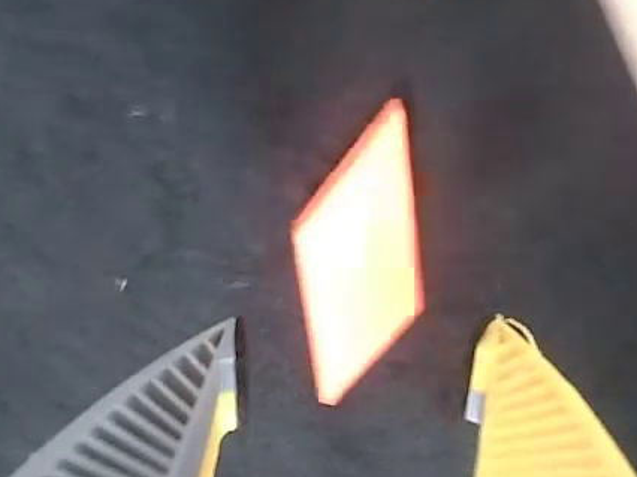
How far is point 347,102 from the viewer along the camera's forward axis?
0.14 m

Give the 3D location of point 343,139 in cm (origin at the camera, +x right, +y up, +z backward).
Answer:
(0.5, 2.0, -13.8)

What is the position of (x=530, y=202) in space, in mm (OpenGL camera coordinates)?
(45, 8, -149)

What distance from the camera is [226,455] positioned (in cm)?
18.0

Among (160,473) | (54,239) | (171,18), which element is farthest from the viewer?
(54,239)

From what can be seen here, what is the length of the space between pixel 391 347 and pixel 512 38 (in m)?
0.07

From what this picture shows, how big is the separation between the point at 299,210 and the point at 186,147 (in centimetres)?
2.7

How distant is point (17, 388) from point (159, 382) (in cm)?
7.7

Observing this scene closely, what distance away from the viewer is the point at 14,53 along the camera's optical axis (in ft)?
0.41

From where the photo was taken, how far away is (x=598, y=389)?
0.581ft

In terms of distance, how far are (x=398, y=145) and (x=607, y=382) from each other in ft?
0.29

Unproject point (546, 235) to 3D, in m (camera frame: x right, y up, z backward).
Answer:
(0.050, 0.001, -0.154)

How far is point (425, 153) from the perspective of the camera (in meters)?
0.14

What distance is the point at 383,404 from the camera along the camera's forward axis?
17.5 cm

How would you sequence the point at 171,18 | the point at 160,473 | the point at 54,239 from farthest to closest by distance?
the point at 54,239 → the point at 171,18 → the point at 160,473

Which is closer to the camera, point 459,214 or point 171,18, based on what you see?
point 171,18

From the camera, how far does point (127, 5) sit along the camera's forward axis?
122 mm

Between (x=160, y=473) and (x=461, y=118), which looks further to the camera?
(x=461, y=118)

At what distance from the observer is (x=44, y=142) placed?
0.440 ft

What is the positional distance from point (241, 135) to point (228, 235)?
2.3cm

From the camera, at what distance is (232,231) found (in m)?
0.15

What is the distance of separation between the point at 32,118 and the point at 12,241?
0.096ft

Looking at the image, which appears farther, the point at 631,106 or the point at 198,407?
the point at 631,106
